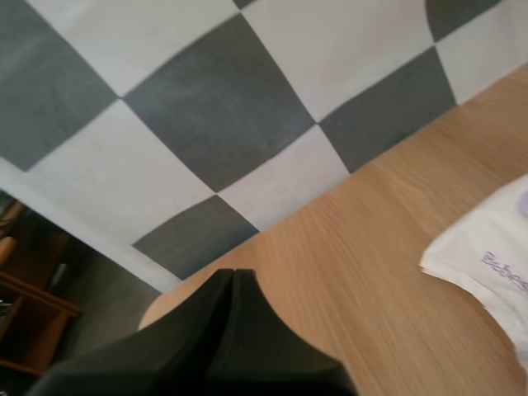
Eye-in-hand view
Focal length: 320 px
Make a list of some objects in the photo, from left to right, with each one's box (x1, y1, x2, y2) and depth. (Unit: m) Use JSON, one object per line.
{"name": "checkered cloth", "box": [0, 0, 528, 288], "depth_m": 0.410}
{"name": "brown wooden shelf", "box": [0, 271, 82, 317], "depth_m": 1.713}

